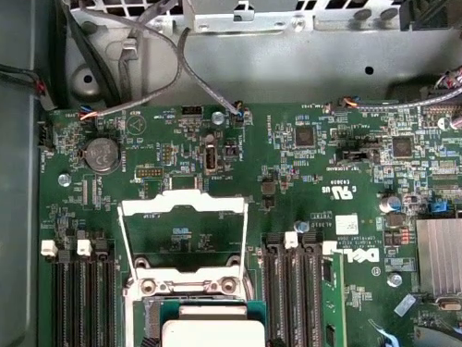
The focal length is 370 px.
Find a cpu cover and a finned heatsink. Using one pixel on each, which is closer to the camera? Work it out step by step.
Cpu cover: at (184, 197), depth: about 16.7 cm
Finned heatsink: at (452, 252), depth: about 20.2 cm
Depths: 16.7 < 20.2
Closer to the camera: cpu cover
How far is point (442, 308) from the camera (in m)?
0.21
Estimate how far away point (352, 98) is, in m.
0.20
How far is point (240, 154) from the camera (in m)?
0.22
